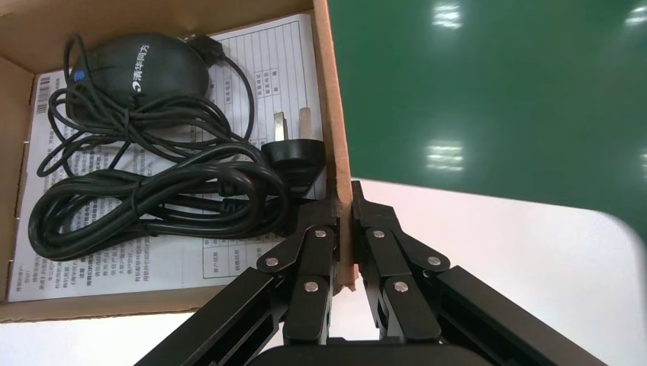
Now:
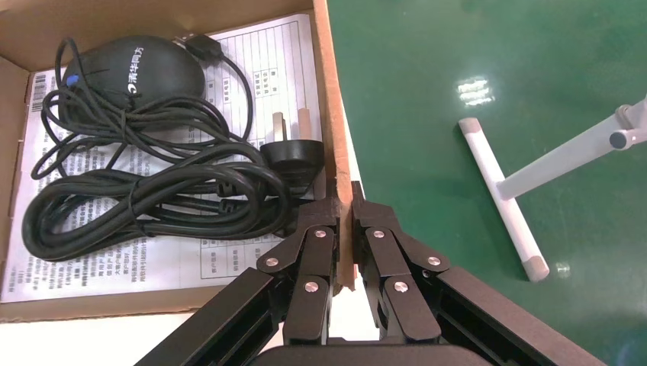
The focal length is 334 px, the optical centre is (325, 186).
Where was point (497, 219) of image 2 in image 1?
out of view
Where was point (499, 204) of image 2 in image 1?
out of view
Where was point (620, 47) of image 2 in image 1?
out of view
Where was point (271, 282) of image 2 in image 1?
on the gripper
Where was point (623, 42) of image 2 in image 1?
out of view
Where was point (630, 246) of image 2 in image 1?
out of view
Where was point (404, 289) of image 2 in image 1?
on the gripper
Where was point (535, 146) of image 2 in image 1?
out of view
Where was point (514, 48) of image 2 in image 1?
out of view
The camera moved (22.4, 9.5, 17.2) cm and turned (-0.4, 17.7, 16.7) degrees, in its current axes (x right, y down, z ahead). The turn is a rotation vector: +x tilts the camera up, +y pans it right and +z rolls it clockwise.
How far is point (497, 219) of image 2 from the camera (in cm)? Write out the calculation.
In image 1: out of view, so can't triangulate
Depth ≈ 100.4 cm
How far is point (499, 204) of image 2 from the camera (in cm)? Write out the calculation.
In image 1: out of view, so can't triangulate
Depth ≈ 98.8 cm
